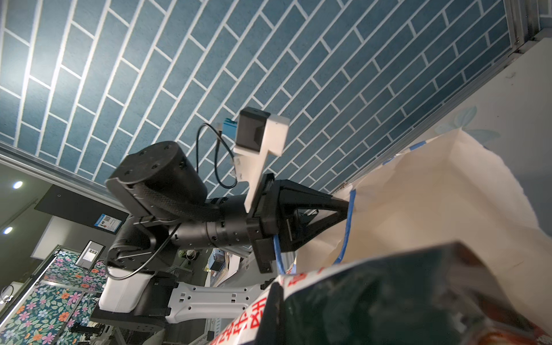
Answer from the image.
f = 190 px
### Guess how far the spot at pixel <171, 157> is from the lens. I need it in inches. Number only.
6.9

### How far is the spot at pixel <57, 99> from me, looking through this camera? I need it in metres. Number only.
0.428

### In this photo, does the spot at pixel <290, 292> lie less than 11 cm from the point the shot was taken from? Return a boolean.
true

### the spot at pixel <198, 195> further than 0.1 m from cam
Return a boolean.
true

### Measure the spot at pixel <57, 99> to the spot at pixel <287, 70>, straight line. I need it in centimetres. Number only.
51.4

